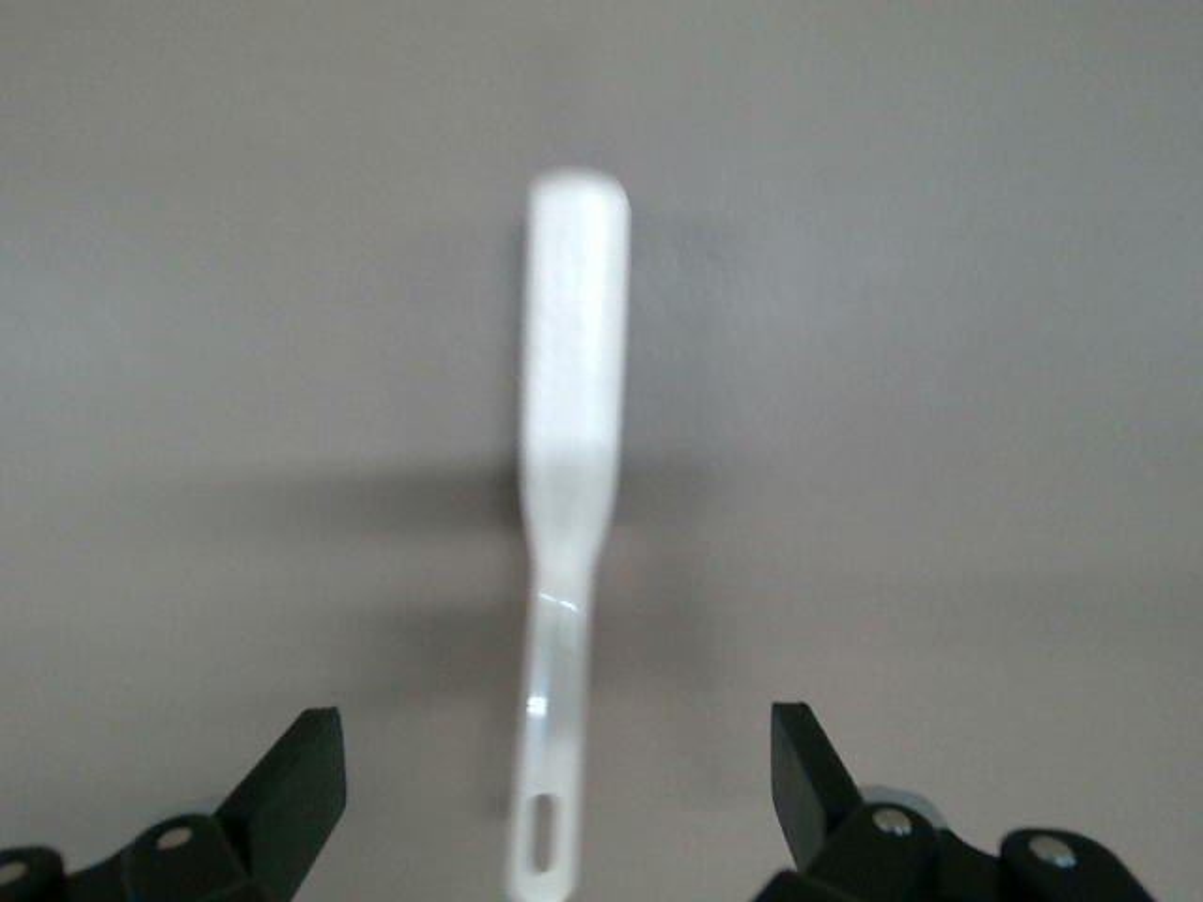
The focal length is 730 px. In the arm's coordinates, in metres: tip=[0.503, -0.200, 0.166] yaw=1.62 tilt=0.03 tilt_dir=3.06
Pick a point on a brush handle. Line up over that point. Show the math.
Brush handle: at (578, 230)
Spot straight below the gripper: (574, 577)
Offset right in the image ~ 0.004 m
Offset up in the image ~ 0.135 m
Image right, in the arm's axes = (cos(yaw), sin(yaw)) = (cos(1.62), sin(1.62)) = (-0.049, 0.999)
Image up, in the arm's axes = (-sin(yaw), cos(yaw)) = (-0.999, -0.049)
Move = offset right * image right + offset up * image up = 0.004 * (-0.049, 0.999) + 0.135 * (-0.999, -0.049) = (-0.135, -0.003) m
New position = tip + move = (0.503, -0.200) + (-0.135, -0.003) = (0.368, -0.203) m
Distance to move = sqrt((-0.135)**2 + (-0.003)**2) = 0.135 m
Lined up already (within 0.02 m)? 0.135 >= 0.02, so no
